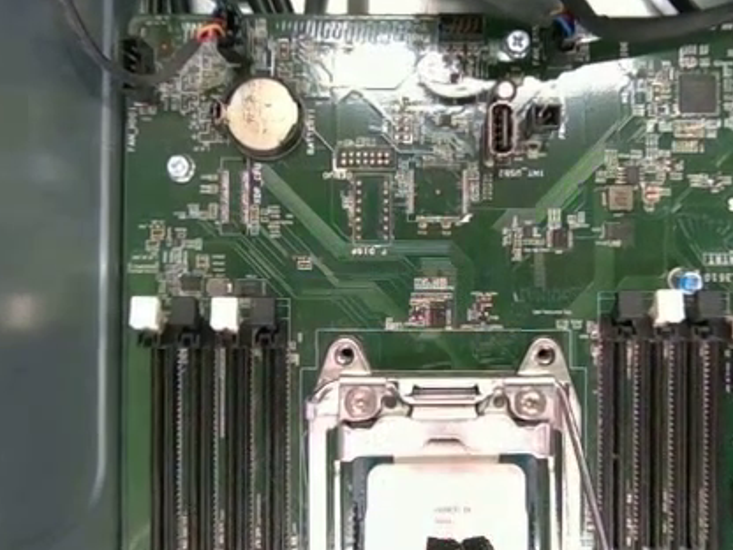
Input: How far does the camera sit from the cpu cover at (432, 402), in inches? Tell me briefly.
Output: It's 7.4 in away.
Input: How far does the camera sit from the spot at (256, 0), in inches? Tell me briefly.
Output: It's 8.2 in away.
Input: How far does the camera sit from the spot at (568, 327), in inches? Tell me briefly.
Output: It's 7.6 in away.
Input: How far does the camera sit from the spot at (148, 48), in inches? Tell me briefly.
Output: It's 7.8 in away.
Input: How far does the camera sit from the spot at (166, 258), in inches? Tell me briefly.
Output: It's 7.9 in away.
